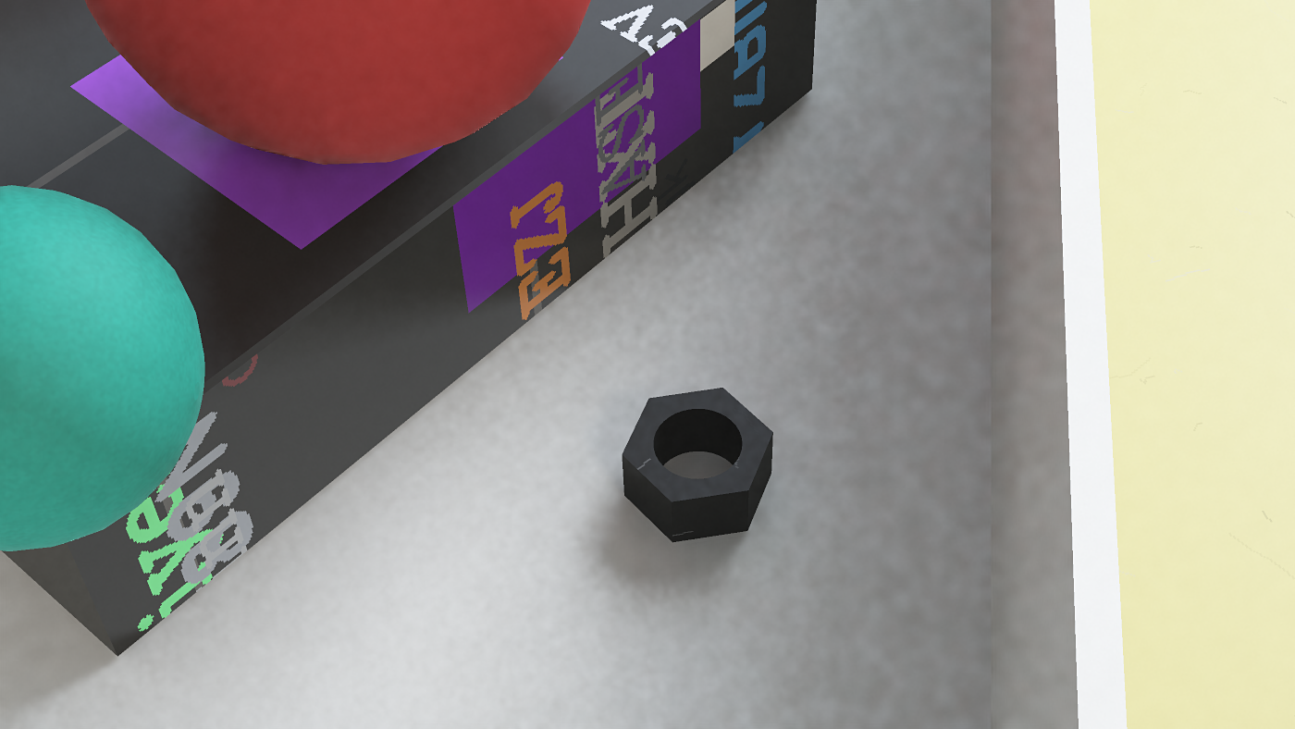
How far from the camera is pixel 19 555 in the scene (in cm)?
27.0

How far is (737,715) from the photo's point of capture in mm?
257

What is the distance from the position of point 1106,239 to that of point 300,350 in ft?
0.451

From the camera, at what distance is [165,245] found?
26.6cm

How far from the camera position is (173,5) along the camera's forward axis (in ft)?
0.751

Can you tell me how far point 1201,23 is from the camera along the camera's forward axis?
1.154 ft

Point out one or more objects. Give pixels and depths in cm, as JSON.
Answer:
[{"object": "nut", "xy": [697, 431], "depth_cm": 28.3}]

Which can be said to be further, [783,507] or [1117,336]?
[1117,336]

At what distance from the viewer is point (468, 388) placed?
0.295 metres

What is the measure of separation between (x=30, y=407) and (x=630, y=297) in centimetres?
12.1

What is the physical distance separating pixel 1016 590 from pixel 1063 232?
1.89 inches

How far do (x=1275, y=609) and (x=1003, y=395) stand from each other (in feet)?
0.160

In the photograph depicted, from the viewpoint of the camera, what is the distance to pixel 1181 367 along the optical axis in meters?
0.298

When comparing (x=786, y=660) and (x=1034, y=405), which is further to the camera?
(x=786, y=660)

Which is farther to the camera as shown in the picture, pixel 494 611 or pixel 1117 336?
pixel 1117 336

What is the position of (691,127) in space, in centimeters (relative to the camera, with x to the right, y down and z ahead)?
(0.7, -3.9, 31.1)

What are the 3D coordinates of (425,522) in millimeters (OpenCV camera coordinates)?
(-33, 23, 279)

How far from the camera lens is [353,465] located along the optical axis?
286 millimetres
